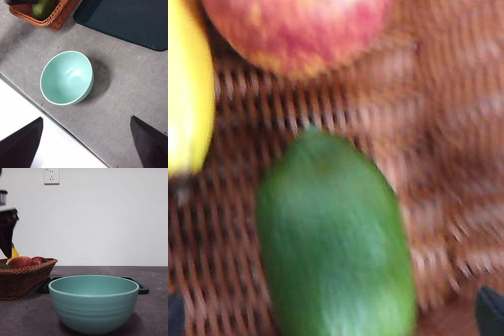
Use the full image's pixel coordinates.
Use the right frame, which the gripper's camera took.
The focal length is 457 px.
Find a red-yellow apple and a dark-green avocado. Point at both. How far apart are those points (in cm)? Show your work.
Red-yellow apple: at (295, 2), depth: about 14.0 cm
Dark-green avocado: at (334, 254), depth: about 14.3 cm
Offset across the image: about 7.8 cm
Depth offset = 14.3 - 14.0 = 0.3 cm
Total distance = sqrt(offset across the image^2 + depth offset^2) = sqrt(7.8^2 + 0.3^2) = 7.8 cm
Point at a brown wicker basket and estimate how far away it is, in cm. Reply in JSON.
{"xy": [486, 152], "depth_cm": 17.8}
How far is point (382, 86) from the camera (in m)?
0.204
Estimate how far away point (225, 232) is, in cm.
19.6
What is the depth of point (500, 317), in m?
0.104
